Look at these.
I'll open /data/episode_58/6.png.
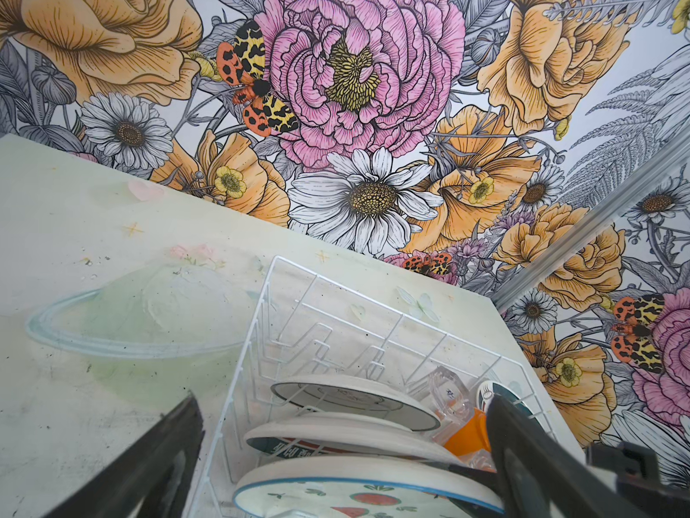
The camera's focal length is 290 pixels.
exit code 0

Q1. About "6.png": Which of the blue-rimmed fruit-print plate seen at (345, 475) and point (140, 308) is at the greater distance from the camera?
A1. Point (140, 308)

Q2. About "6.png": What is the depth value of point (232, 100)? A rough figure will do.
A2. 47cm

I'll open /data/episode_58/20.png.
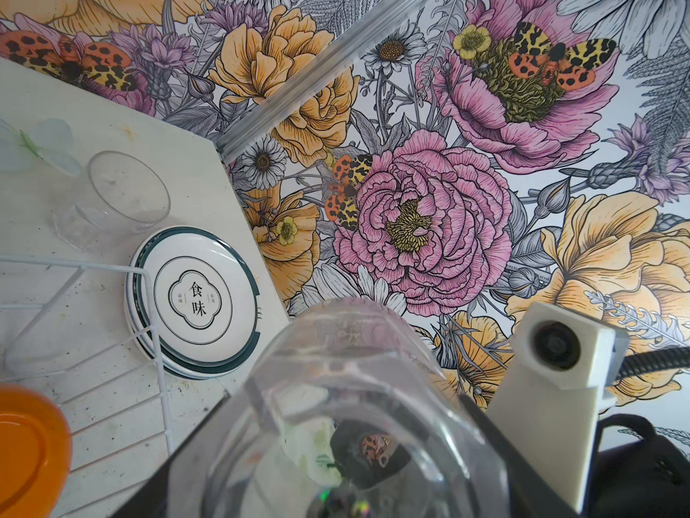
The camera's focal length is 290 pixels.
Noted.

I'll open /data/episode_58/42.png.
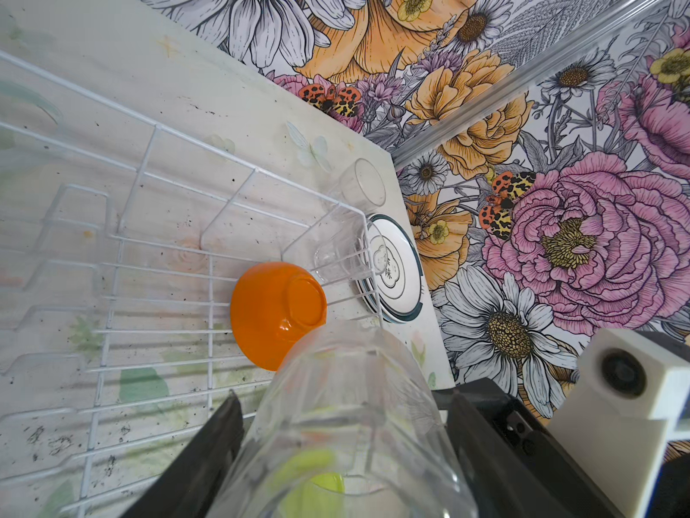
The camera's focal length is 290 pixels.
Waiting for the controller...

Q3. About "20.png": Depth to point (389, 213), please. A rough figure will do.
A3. 61cm

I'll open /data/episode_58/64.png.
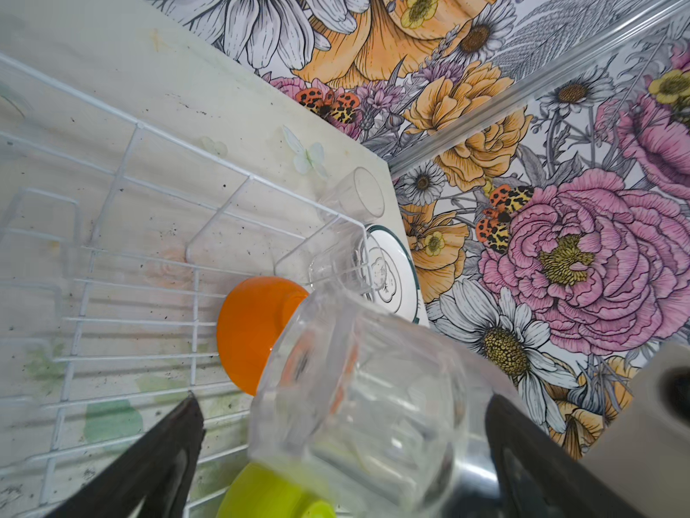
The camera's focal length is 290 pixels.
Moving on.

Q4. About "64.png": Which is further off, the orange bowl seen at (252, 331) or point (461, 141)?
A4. Point (461, 141)

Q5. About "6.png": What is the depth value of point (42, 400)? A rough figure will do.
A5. 27cm

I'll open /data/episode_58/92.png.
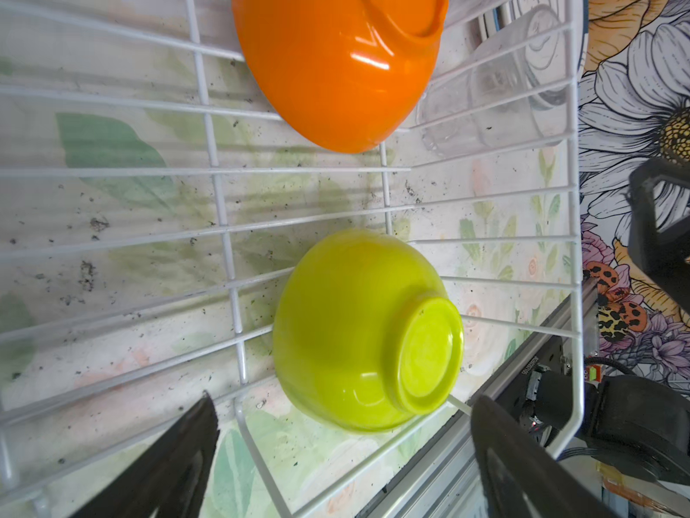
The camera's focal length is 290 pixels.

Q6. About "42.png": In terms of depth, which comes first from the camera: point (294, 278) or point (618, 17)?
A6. Point (294, 278)

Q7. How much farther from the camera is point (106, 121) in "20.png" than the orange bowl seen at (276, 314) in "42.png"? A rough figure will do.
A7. 14cm

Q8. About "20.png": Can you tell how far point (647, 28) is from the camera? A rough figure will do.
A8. 45cm

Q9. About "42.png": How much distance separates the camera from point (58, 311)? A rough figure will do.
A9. 23cm

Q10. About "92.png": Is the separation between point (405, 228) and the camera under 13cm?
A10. Nope

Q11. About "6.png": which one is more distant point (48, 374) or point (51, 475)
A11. Point (48, 374)

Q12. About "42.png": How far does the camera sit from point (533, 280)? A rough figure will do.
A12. 66cm

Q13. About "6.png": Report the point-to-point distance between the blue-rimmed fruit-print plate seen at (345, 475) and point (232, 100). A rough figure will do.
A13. 51cm

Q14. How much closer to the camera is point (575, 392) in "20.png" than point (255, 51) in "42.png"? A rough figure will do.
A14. 35cm

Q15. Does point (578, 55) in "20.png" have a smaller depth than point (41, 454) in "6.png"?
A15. Nope

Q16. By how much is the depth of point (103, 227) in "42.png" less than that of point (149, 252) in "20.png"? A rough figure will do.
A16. 9cm

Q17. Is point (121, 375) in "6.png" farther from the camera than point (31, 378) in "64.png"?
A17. Yep

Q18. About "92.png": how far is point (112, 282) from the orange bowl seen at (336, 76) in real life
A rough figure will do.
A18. 13cm

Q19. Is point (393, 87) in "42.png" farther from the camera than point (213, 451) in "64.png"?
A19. Yep

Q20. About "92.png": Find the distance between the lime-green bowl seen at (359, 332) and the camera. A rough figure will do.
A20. 13cm

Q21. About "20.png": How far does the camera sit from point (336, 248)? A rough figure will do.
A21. 65cm

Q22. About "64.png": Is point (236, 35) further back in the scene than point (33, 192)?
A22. Yep

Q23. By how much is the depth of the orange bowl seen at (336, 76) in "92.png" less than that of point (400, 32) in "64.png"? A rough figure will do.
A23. 36cm

